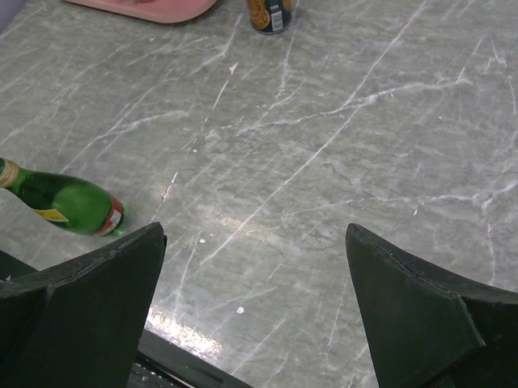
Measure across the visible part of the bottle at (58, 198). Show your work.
Physical span ≈ 5.8 cm
Endpoints: (52, 223), (65, 175)
Span in the image = √((65 - 52)² + (223 - 175)²) = 50 px
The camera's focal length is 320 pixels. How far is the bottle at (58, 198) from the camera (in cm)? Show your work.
Depth = focal length · physical span / span in the image = 320 · 5.8 / 50 = 37.1 cm
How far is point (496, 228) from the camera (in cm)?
40.3
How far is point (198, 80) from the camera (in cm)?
53.9
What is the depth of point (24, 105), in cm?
56.8
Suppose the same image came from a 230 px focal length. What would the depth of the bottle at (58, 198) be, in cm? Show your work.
Depth = focal length · physical span / span in the image = 230 · 5.8 / 50 = 26.7 cm
